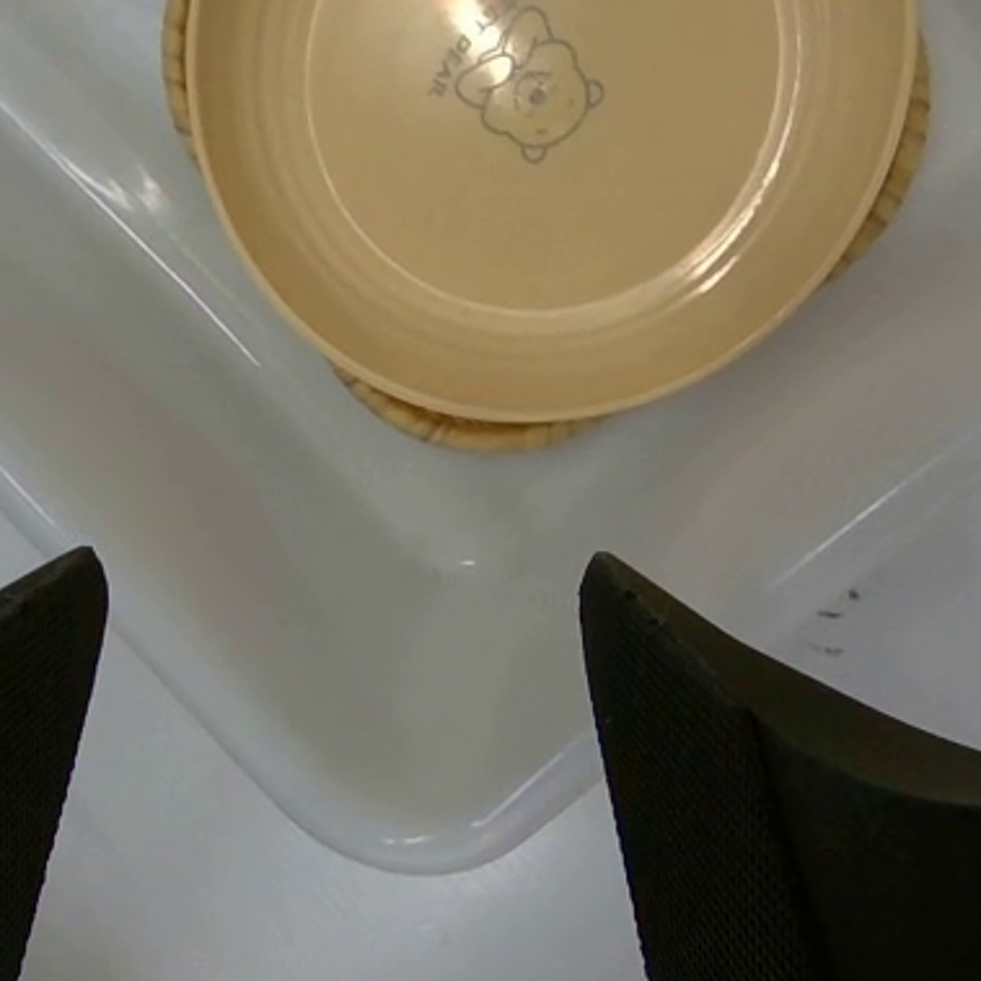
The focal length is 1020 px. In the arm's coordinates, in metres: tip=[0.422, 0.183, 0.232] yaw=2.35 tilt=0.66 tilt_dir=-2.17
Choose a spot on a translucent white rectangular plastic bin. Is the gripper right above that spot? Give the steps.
Translucent white rectangular plastic bin: at (22, 293)
Where the gripper would land: (449, 378)
Gap right in the picture: about -0.129 m
Gap up in the picture: about 0.026 m
Picture right, in the arm's axes = (cos(yaw), sin(yaw)) = (cos(2.35), sin(2.35)) = (-0.703, 0.711)
Picture up, in the arm's axes = (-sin(yaw), cos(yaw)) = (-0.711, -0.703)
Move = gap right * picture right + gap up * picture up = -0.129 * (-0.703, 0.711) + 0.026 * (-0.711, -0.703) = (0.072, -0.110) m
Goal = tip + move = (0.422, 0.183) + (0.072, -0.110) = (0.494, 0.073) m
Distance to move = sqrt(0.072^2 + (-0.110)^2) = 0.131 m
Lined up (within 0.02 m)? 0.131 >= 0.02, so no
